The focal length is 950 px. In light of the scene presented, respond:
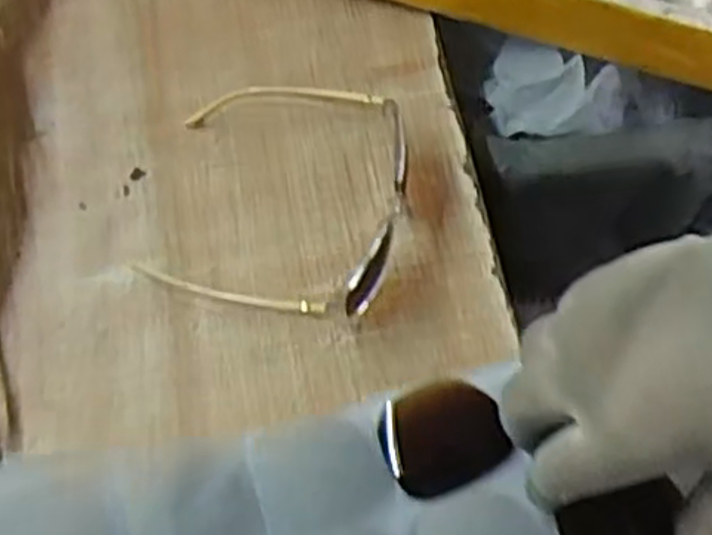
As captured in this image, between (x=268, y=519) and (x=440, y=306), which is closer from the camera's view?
(x=268, y=519)

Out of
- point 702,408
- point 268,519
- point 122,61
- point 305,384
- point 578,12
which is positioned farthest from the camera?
point 122,61

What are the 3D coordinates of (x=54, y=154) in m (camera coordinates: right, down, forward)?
(-0.190, -0.071, 0.605)

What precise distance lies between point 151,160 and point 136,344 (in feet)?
0.39

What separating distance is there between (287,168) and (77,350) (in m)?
0.17

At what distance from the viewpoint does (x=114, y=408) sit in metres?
0.53

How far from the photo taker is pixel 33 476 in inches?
14.45

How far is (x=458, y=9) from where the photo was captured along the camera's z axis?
0.62 m

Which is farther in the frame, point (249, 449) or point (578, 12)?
point (578, 12)

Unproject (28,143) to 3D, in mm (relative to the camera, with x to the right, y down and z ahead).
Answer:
(-207, -79, 610)

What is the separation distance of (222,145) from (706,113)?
1.122 ft

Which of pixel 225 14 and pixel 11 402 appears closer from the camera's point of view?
pixel 11 402

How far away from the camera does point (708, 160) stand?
63.6cm

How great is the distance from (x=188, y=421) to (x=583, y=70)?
0.33 meters

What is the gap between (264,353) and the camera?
538 mm

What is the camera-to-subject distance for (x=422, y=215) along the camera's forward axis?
0.58 metres

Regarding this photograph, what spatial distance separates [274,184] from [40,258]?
0.14 metres

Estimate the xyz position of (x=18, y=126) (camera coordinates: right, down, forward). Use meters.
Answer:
(-0.215, -0.090, 0.614)

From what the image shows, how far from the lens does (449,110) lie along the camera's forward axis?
1.991ft

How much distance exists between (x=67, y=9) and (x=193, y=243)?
0.21 metres

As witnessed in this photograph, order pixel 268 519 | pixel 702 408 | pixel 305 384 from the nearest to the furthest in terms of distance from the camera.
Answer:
pixel 702 408 < pixel 268 519 < pixel 305 384

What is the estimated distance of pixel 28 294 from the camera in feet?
1.85

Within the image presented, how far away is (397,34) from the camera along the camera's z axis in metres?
0.64
